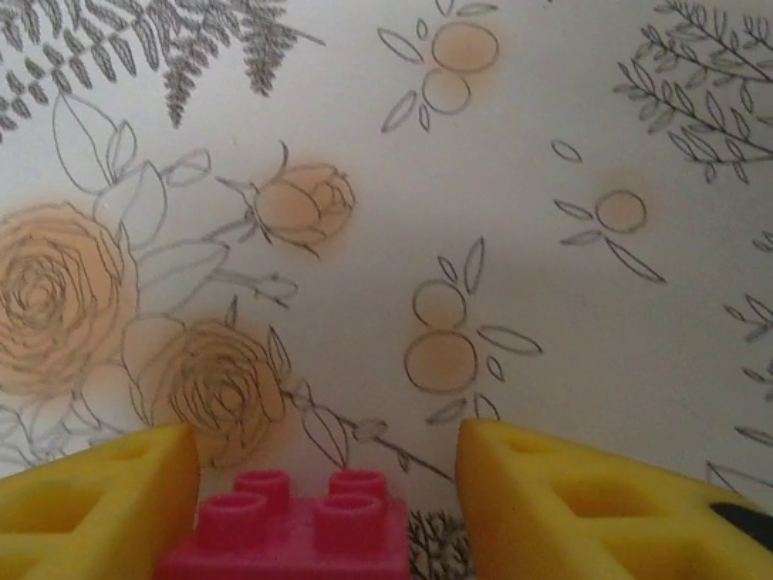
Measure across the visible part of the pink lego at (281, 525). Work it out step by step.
True size: about 2.9 cm
Edges: (198, 525), (407, 525)
Size in pixels = 407 - 198 = 209 px
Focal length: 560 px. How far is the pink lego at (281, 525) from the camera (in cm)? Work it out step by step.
Depth = focal length * true size / size in pixels = 560 * 2.9 / 209 = 7.8 cm
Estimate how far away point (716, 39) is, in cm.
10.3
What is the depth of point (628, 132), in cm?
10.2
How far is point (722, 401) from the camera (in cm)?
9.2
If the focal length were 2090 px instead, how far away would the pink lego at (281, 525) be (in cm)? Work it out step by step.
Depth = focal length * true size / size in pixels = 2090 * 2.9 / 209 = 29.0 cm
